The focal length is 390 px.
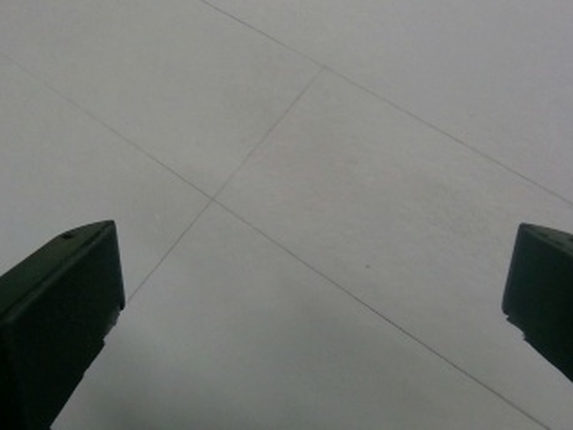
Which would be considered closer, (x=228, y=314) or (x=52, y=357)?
(x=52, y=357)

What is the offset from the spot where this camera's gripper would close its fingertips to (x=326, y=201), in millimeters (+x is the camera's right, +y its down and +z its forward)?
(13, -13, 67)

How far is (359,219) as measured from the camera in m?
0.177

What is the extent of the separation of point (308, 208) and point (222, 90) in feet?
0.254

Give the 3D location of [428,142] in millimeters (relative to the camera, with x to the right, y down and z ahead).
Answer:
(69, -35, 191)

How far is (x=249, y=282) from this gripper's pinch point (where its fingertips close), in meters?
0.062

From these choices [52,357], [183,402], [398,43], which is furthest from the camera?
[398,43]

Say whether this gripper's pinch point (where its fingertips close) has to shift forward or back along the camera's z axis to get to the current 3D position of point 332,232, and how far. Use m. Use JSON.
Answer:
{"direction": "forward", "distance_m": 0.062}

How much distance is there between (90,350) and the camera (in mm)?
75

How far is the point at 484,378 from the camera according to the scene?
155mm

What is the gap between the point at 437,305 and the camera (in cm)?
16.5

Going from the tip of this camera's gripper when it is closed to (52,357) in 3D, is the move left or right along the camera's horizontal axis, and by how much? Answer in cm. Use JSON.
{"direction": "left", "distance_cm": 4.4}

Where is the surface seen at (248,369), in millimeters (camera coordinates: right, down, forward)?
(-15, 62, 154)

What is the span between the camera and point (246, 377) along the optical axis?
0.503 ft

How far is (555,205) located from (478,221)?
0.038 m

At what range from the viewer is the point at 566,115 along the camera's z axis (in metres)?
0.198

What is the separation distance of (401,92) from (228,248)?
0.118 metres

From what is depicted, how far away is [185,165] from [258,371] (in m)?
0.098

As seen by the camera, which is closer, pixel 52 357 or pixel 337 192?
pixel 52 357

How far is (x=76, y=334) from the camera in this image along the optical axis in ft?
0.228

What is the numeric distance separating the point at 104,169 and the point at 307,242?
10.2 cm

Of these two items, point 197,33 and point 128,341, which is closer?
point 128,341

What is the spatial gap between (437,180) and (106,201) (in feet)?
0.506

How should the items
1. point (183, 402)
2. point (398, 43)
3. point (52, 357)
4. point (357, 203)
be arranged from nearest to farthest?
1. point (52, 357)
2. point (183, 402)
3. point (357, 203)
4. point (398, 43)

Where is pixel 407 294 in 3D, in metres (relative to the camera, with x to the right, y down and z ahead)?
(0.051, 0.034, 0.166)

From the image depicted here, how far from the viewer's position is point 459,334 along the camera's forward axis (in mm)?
161

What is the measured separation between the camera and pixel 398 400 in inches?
5.98
